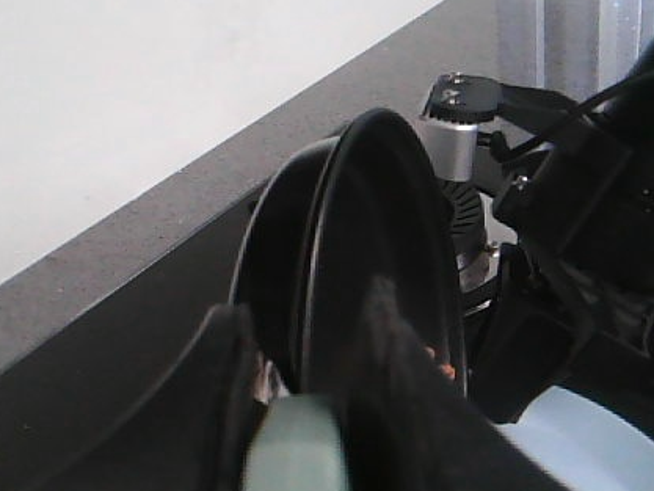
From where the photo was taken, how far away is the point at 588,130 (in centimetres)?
29.6

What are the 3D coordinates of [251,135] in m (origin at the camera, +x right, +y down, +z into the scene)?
(-0.079, -0.114, 0.794)

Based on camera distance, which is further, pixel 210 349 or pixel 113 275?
pixel 113 275

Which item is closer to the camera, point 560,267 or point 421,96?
point 560,267

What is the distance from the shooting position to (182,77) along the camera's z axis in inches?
27.68

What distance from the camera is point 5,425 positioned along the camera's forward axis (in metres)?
0.49

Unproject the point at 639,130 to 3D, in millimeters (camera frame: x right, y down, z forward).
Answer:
(116, -43, 287)

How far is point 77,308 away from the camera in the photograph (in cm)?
59.0

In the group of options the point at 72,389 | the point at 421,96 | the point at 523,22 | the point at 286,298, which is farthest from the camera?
the point at 523,22

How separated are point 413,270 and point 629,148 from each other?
0.309 ft

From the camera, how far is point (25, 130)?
0.60 meters

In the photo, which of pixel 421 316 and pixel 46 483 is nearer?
pixel 46 483

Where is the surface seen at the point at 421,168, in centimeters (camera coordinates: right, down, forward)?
(3.3, -2.7, 26.8)

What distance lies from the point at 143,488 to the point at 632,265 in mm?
265

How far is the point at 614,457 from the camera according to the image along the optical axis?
38.2 cm

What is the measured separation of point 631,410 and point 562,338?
0.417 feet

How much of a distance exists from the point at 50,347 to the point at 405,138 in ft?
1.27

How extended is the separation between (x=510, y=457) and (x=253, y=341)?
4.4 cm

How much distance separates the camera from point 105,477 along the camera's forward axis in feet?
0.23

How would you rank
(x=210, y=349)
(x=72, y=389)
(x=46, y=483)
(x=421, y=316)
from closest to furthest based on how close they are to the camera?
(x=46, y=483), (x=210, y=349), (x=421, y=316), (x=72, y=389)

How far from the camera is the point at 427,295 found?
28.8 cm

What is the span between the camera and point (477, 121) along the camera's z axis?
304 mm
